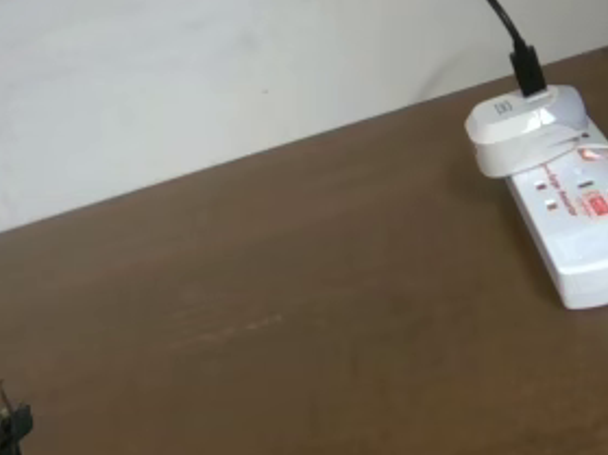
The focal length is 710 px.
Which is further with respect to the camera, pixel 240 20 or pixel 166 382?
pixel 240 20

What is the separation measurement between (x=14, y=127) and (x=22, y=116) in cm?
1.4

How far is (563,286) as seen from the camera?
0.341 m

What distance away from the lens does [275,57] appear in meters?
0.611

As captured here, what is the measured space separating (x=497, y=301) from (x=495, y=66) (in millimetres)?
303

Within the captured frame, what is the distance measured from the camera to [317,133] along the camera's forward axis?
646mm

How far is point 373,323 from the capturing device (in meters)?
0.395

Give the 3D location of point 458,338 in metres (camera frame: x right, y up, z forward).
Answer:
(0.080, -0.057, 0.360)

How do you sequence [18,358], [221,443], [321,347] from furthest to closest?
[18,358]
[321,347]
[221,443]

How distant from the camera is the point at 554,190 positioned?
0.392 meters

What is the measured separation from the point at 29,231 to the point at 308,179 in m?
0.284

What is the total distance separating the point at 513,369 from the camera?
0.330m

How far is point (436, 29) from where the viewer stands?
593 millimetres

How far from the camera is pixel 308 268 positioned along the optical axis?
1.526 feet

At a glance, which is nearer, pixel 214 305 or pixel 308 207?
pixel 214 305

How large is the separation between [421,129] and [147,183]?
26.6 centimetres

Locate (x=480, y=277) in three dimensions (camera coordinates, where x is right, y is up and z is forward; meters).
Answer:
(0.100, -0.028, 0.394)

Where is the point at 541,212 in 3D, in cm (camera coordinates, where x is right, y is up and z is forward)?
(13.1, 0.8, 38.0)

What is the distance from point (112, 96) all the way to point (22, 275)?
169 mm

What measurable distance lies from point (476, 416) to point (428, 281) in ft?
0.354

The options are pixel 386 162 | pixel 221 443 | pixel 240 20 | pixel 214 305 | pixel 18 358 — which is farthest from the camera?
pixel 240 20

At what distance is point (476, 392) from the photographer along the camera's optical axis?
32.7 cm

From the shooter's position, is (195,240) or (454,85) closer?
(195,240)
